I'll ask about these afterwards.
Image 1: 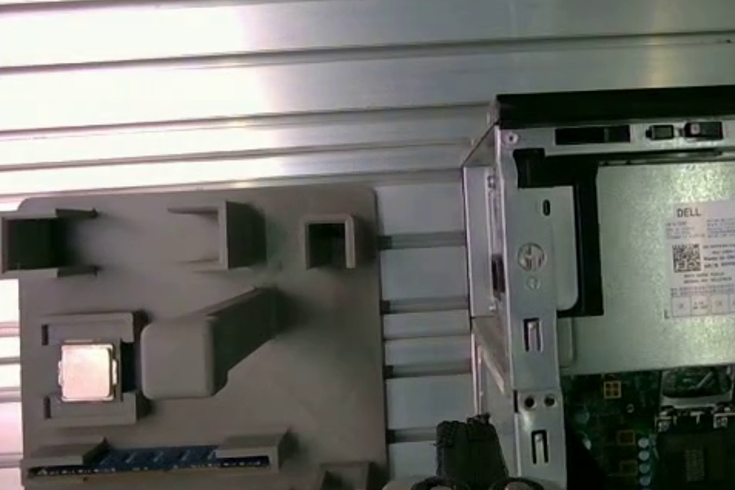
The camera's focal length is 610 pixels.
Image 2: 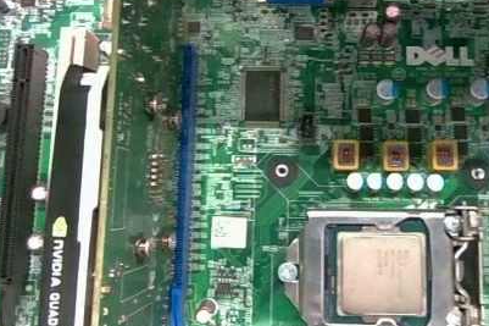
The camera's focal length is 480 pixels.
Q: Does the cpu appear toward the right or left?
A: right
